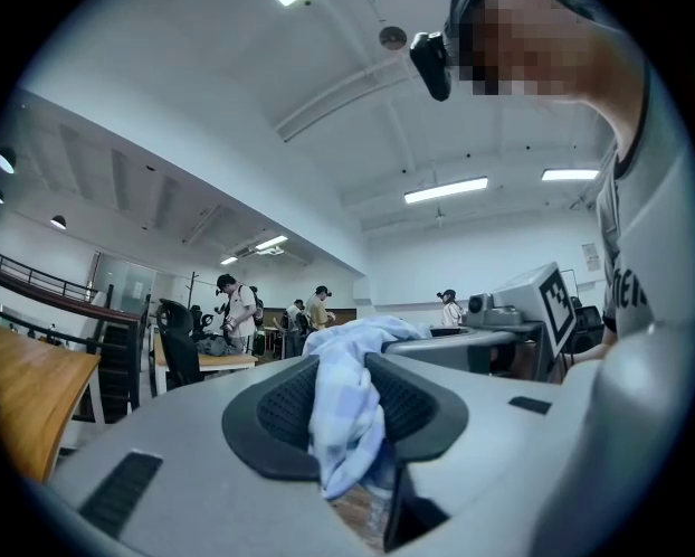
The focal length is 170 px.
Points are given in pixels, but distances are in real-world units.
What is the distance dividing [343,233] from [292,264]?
2.571 m

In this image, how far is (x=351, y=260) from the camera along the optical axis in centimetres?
310.0

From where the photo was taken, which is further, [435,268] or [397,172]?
[435,268]

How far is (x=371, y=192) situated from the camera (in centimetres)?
276.7

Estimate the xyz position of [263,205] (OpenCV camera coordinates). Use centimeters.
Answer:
(-86.6, -75.6, 154.1)

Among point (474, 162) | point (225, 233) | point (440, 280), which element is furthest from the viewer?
point (225, 233)

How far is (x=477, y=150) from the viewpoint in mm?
1759

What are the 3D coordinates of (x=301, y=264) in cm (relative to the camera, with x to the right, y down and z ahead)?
(-135.1, -40.8, 479.0)

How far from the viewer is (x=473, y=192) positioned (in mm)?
2447

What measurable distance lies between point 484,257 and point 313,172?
3512mm

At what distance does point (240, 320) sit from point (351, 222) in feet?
8.537

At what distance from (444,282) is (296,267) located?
385.7 centimetres

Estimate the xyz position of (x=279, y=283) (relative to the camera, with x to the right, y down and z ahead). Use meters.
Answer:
(-2.079, 0.158, 4.964)

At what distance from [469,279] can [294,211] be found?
3.306 meters

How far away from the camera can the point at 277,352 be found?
4103 millimetres

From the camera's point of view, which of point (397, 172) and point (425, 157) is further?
point (397, 172)

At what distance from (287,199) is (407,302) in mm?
2841

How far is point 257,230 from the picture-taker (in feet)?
13.605

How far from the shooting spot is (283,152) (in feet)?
5.932

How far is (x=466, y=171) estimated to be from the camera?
2.139m

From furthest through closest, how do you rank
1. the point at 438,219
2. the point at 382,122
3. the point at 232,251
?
1. the point at 232,251
2. the point at 438,219
3. the point at 382,122

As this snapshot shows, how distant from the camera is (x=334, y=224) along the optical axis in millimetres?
2729

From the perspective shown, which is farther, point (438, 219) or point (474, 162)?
point (438, 219)
